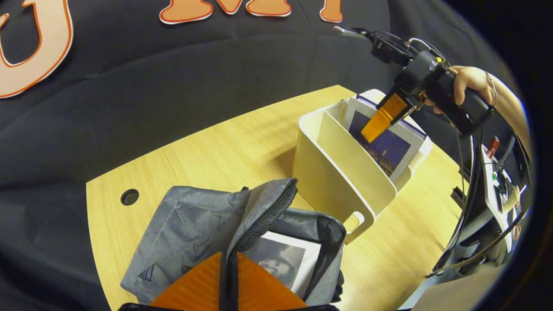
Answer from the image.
Q: What is the depth value of the spot at x=320, y=88? I need it in cm. Use a full sentence.
A: The z-distance from the camera to the spot at x=320, y=88 is 94.3 cm.
Q: Measure how much further back the spot at x=263, y=175 is relative to the spot at x=233, y=294. I need it in cm. Use a full sentence.
A: The extra depth of the spot at x=263, y=175 over the spot at x=233, y=294 is 44.5 cm.
Q: Please report the distance between the lens and the spot at x=209, y=208. I need it in cm. Use a full sentence.
A: Along the camera's viewing axis, the spot at x=209, y=208 is 40.1 cm out.
Q: How far is it from the spot at x=301, y=302 over to the spot at x=320, y=88? I need it in cm. Use a full sentence.
A: The straight-line distance between the spot at x=301, y=302 and the spot at x=320, y=88 is 99.9 cm.
Q: I need the actual distance from the spot at x=84, y=89 to the grey schoolbag seen at x=193, y=227, not the on-screen one. I need it in cm. Use a full sentence.
A: The segment joining the spot at x=84, y=89 and the grey schoolbag seen at x=193, y=227 has a length of 41.8 cm.
